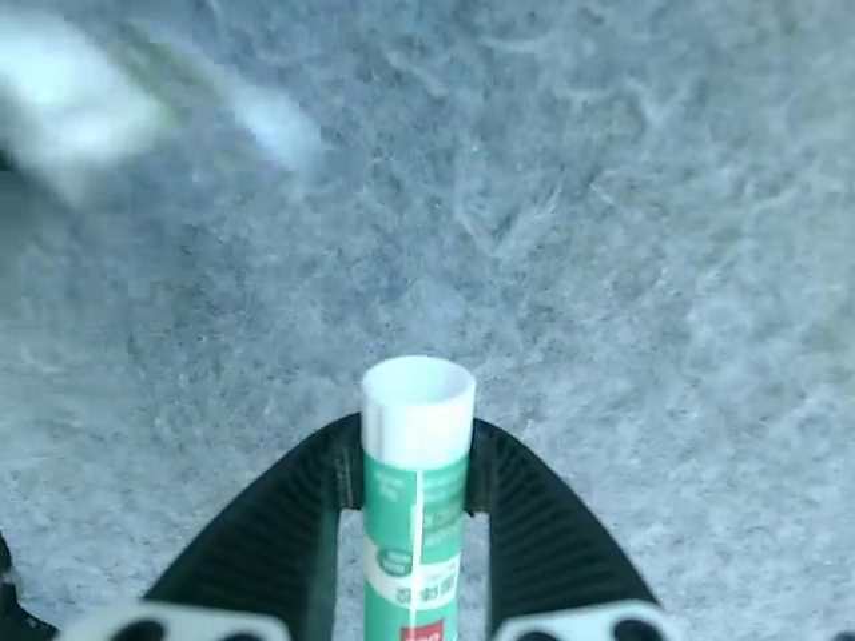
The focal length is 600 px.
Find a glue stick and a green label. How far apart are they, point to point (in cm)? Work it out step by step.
Glue stick: at (417, 397), depth: about 11.1 cm
Green label: at (414, 508), depth: about 11.4 cm
Difference across the image: about 2.1 cm
Depth difference = 11.4 - 11.1 = 0.3 cm
Total distance = sqrt(difference across the image^2 + depth difference^2) = sqrt(2.1^2 + 0.3^2) = 2.1 cm
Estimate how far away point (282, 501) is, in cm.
10.0
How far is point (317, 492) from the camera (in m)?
0.10
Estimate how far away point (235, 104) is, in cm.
14.6
